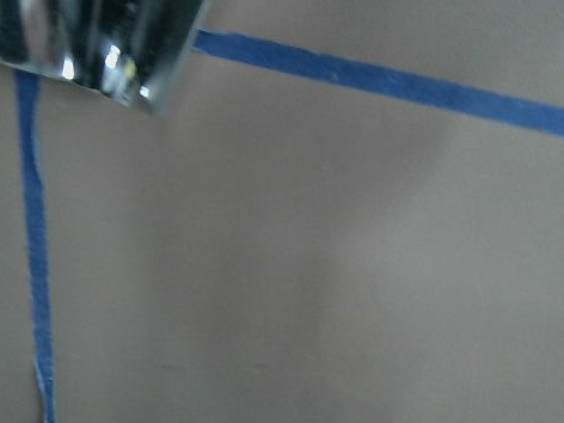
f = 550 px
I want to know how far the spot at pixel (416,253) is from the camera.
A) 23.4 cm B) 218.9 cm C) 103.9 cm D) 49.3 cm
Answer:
A
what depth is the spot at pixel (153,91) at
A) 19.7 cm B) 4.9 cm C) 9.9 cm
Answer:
A
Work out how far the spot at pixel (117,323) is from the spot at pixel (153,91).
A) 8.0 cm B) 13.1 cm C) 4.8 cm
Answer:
B
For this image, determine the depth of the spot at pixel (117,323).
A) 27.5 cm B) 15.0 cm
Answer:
A
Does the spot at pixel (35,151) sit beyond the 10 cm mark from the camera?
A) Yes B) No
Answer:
A
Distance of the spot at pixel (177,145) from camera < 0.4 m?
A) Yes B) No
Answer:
A
